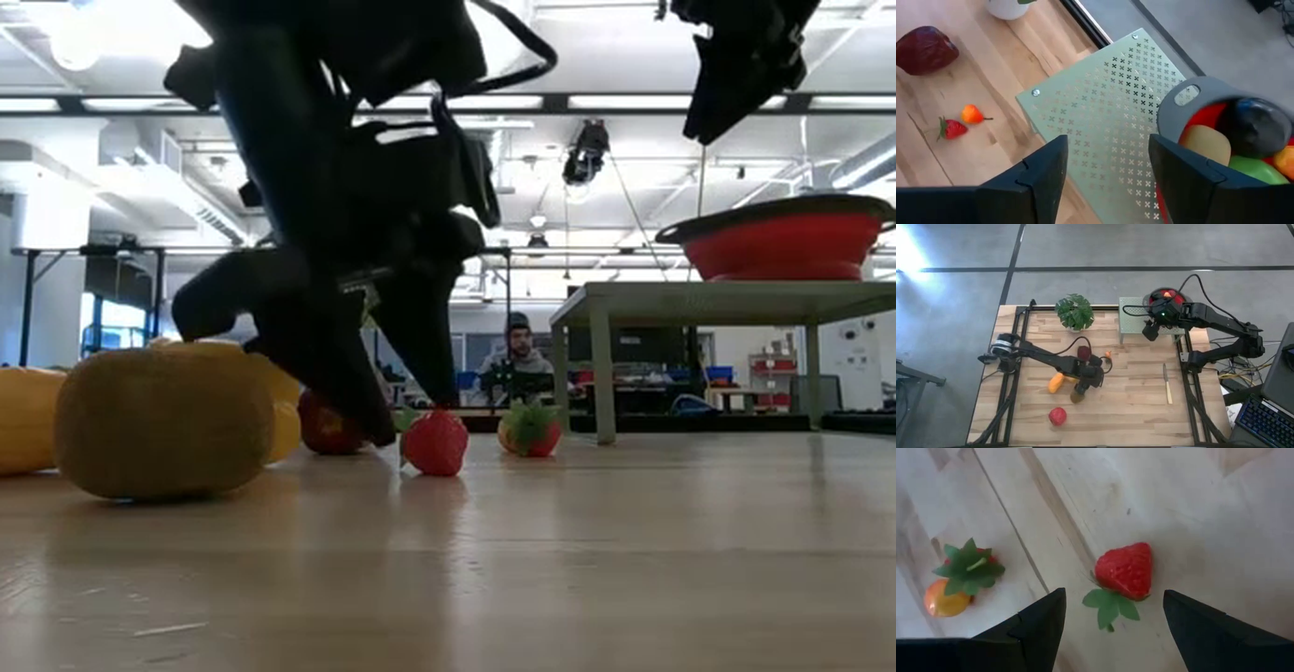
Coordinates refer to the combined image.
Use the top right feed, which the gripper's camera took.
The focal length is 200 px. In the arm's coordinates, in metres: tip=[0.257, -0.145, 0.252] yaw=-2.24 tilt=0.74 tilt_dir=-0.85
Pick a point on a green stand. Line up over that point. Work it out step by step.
Green stand: pixel (1107, 99)
Going straight down, the gripper lands at: (1084, 168)
Offset right in the picture ≈ 0.028 m
Offset up in the picture ≈ 0.085 m
Picture right, in the arm's axes = (cos(yaw), sin(yaw)) = (cos(-2.24), sin(-2.24)) = (-0.620, -0.784)
Picture up, in the arm's axes = (-sin(yaw), cos(yaw)) = (0.784, -0.620)
Move = offset right × picture right + offset up × picture up = 0.028 × (-0.620, -0.784) + 0.085 × (0.784, -0.620) = (0.049, -0.075) m
Target = tip + move = (0.257, -0.145) + (0.049, -0.075) = (0.306, -0.220) m
Length of the move = √(0.049² + (-0.075)²) = 0.090 m
Already lined up (within 0.02 m)? 0.090 ≥ 0.02, so no
